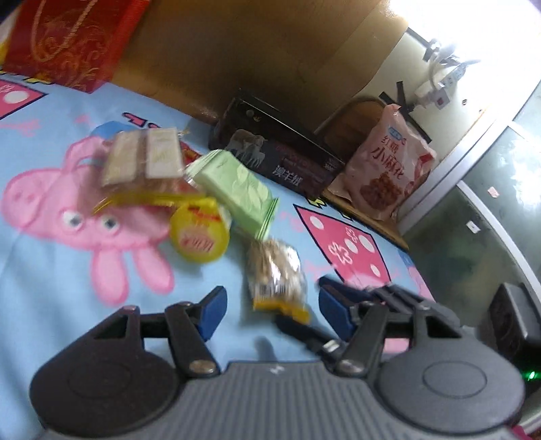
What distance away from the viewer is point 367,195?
1.708ft

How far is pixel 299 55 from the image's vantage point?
35.8 cm

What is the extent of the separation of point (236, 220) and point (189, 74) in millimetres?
326

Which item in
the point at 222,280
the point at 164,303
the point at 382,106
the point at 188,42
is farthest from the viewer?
the point at 382,106

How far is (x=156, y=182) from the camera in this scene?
166mm

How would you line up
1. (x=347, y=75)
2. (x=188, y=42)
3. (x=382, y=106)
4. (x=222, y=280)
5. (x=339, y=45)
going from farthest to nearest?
(x=382, y=106) > (x=347, y=75) > (x=339, y=45) > (x=188, y=42) > (x=222, y=280)

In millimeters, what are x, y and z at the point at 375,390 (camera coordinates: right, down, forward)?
(25, 40, 51)

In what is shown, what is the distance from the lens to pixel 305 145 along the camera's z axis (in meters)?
0.357

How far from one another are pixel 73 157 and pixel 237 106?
0.214 meters

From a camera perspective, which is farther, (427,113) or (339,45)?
(427,113)

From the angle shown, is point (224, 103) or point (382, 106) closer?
point (224, 103)

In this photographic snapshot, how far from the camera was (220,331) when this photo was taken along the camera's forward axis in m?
0.161

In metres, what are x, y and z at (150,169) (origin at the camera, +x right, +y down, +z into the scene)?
(-0.093, -0.046, 0.166)

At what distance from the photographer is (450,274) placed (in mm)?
559

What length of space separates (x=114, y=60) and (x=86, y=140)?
0.213m

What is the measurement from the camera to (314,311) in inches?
9.08

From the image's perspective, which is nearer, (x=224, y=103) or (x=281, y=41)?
(x=281, y=41)

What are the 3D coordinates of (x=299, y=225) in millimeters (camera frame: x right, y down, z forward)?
(30, -8, 331)

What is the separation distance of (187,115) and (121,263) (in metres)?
0.325

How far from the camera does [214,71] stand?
0.367m

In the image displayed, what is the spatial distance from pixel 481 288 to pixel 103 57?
2.914ft

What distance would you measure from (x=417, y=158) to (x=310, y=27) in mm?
376

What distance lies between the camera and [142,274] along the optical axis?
0.151 metres
